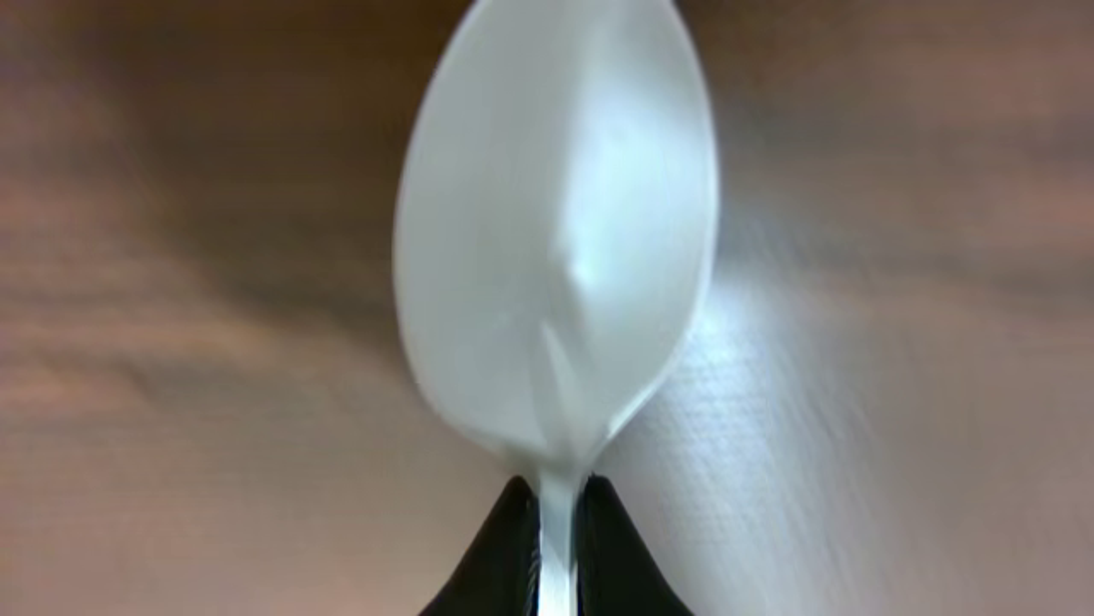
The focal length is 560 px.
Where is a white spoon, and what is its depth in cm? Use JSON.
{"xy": [556, 221], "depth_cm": 6.8}
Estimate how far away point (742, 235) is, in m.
0.071
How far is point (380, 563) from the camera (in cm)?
12.0
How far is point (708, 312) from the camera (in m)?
0.078
